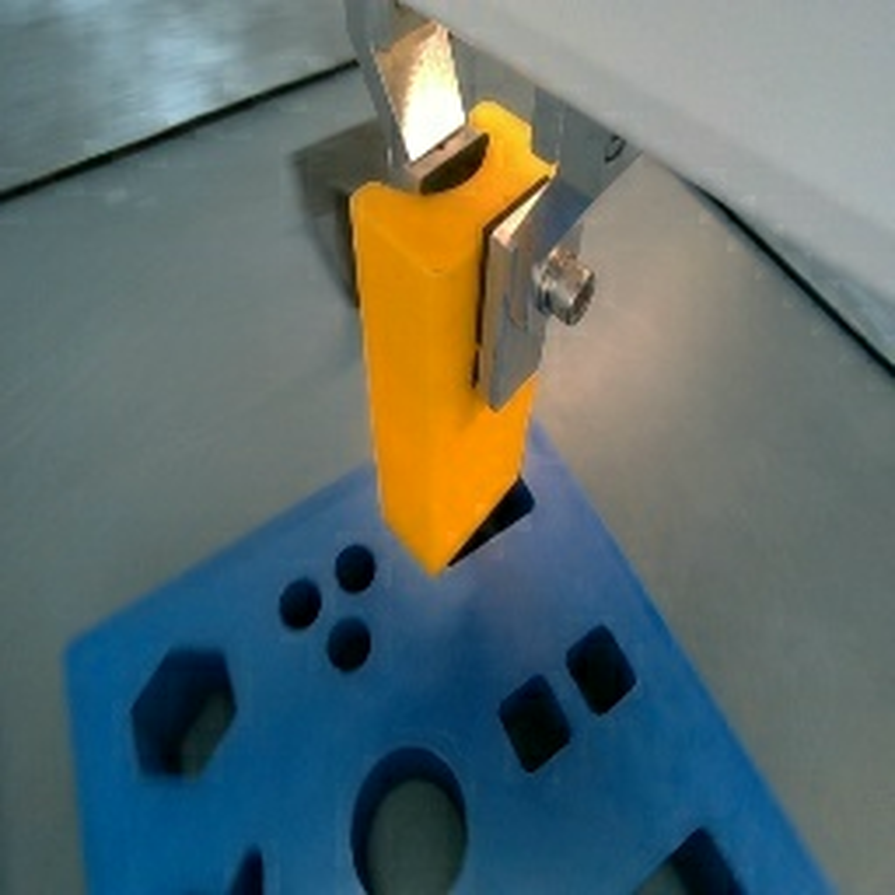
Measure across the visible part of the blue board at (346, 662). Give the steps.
Physical size ≈ 25.8 cm
Edge pixels: (68, 662), (686, 662)
Size in the image = 686 - 68 = 618 px
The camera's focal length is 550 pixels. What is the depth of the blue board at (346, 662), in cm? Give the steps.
Distance from the camera = focal length · physical size / size in the image = 550 · 25.8 / 618 = 23.0 cm
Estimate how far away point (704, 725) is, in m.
0.21
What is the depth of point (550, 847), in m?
0.20
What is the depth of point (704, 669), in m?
0.27
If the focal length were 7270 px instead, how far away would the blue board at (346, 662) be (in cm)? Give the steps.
Distance from the camera = focal length · physical size / size in the image = 7270 · 25.8 / 618 = 303.5 cm
